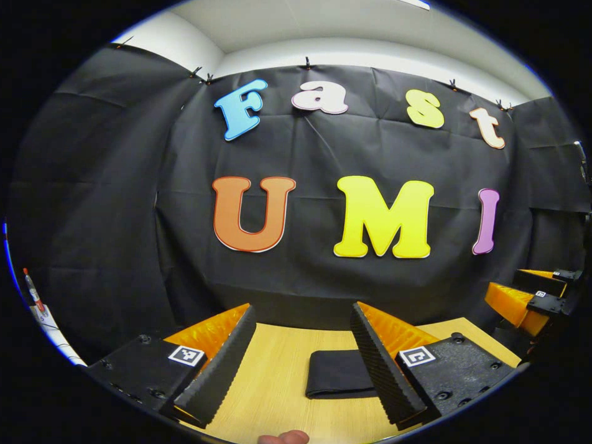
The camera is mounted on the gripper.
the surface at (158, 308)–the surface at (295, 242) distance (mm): 678
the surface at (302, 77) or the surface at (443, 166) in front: surface at (443, 166)
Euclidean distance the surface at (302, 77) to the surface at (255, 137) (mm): 398
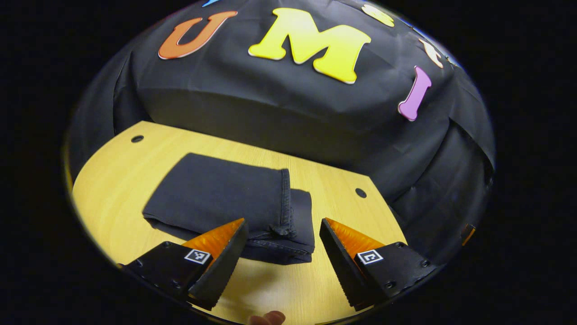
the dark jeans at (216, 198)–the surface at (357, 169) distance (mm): 561
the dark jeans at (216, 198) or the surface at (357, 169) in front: dark jeans at (216, 198)
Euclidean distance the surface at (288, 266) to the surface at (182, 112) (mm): 588
